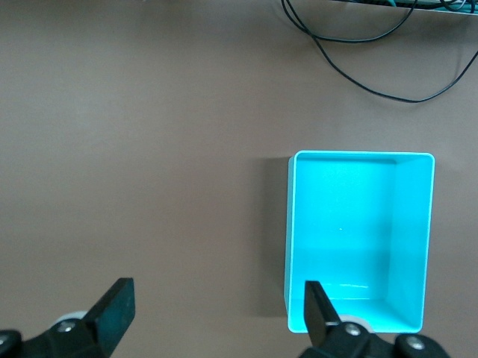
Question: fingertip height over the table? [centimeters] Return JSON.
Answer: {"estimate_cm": 42.0}

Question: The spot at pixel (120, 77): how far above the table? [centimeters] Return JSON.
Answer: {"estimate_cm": 0.0}

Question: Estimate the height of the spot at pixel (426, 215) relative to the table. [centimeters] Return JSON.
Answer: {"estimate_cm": 9.6}

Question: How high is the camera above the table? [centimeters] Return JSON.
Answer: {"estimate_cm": 58.0}

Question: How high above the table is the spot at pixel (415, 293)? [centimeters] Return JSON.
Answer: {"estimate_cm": 8.1}

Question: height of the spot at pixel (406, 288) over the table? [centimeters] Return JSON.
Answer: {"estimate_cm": 5.5}

